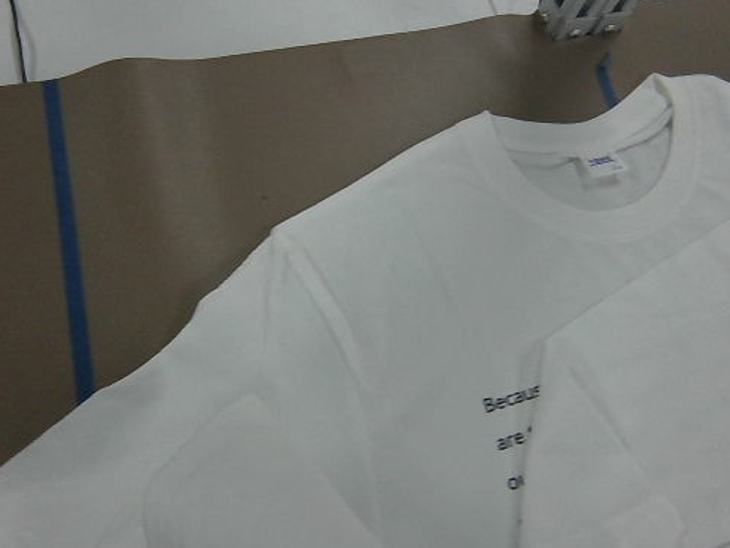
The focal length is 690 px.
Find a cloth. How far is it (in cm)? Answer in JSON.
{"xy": [387, 322], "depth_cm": 43.0}
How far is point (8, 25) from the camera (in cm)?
56.4
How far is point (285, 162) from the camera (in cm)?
45.6
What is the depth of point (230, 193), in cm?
44.0
